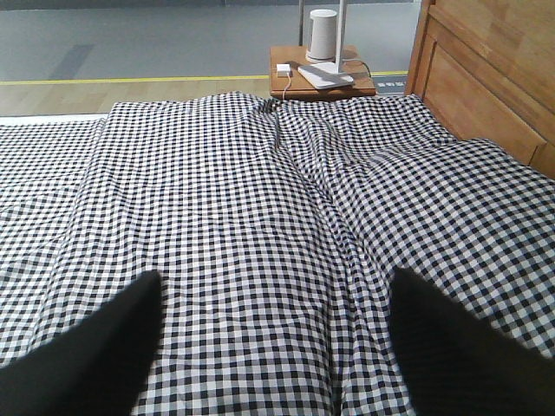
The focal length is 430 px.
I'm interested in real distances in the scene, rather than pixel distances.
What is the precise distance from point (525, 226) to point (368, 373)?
13.50 inches

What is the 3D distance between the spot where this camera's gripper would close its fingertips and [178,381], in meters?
0.547

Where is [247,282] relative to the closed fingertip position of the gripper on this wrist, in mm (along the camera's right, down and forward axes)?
(-51, 121, 616)

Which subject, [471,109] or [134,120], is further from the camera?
[134,120]

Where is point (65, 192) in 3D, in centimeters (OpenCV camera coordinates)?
(-53.7, -0.5, 109.8)

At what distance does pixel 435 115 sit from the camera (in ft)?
4.395

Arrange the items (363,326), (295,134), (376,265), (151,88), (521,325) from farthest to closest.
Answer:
(151,88), (295,134), (376,265), (363,326), (521,325)

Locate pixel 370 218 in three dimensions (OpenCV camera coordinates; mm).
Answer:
(186, 48, 860)

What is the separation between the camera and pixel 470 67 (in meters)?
1.115

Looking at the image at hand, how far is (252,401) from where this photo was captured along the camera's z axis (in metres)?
0.576

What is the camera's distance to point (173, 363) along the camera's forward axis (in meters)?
0.619

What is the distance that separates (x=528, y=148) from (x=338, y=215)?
0.414m

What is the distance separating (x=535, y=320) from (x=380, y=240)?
0.919ft

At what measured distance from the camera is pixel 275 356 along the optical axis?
0.631 metres

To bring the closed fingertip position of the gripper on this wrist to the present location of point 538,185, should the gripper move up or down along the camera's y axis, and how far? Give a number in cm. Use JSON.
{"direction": "up", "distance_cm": 4.6}

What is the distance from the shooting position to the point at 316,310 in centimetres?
72.7

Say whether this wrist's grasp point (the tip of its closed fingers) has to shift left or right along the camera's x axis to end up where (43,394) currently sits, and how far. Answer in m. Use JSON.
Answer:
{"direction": "left", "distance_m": 0.033}

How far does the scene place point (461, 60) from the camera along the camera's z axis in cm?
115.9

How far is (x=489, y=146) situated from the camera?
0.912m

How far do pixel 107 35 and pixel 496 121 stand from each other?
3604 mm

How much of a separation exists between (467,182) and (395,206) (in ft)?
0.454

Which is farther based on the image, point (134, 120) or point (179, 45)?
point (179, 45)

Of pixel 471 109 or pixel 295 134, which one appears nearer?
pixel 471 109

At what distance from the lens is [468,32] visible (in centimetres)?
111.6

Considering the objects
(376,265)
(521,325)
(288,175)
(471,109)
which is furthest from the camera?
(471,109)

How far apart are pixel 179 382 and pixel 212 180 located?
0.498m

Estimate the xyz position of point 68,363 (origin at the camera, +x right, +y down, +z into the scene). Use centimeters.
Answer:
(-3.4, 2.7, 7.0)
